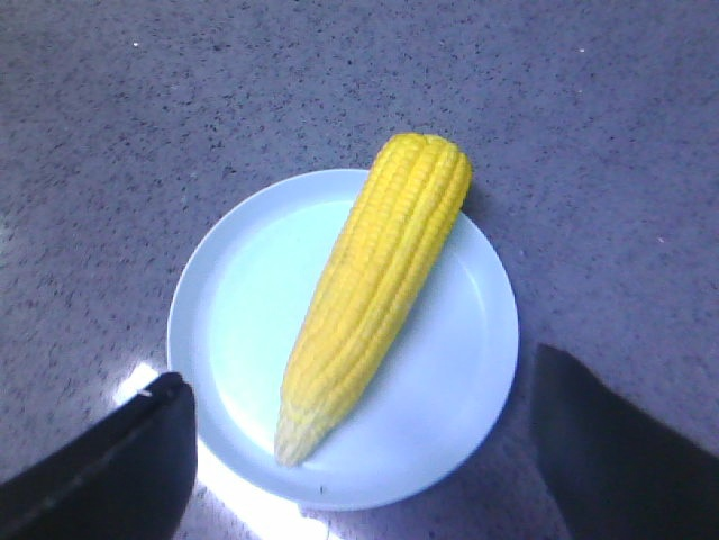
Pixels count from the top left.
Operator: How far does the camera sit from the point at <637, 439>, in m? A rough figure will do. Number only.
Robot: 0.08
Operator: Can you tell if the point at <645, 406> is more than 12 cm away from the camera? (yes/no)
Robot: yes
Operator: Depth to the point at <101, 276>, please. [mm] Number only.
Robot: 329
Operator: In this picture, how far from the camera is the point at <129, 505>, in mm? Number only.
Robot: 87
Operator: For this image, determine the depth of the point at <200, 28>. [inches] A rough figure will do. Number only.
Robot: 15
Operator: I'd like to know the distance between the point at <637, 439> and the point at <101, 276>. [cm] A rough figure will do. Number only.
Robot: 31
